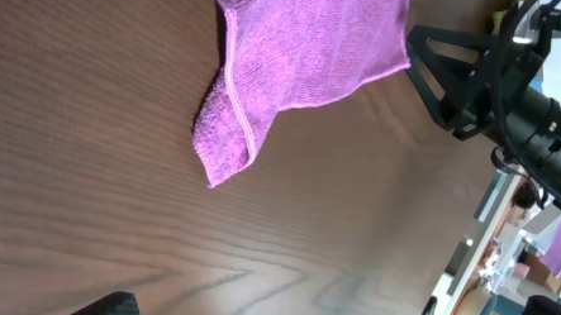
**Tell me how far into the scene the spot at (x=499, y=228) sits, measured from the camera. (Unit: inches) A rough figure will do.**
around 48 inches

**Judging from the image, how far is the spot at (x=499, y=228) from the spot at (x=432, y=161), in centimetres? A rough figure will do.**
around 81 centimetres

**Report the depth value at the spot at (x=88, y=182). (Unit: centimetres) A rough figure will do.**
around 23 centimetres

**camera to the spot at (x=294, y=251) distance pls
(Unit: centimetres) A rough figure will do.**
around 41 centimetres

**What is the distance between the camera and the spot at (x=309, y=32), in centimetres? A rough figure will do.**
around 29 centimetres

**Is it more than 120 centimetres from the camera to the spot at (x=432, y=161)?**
no

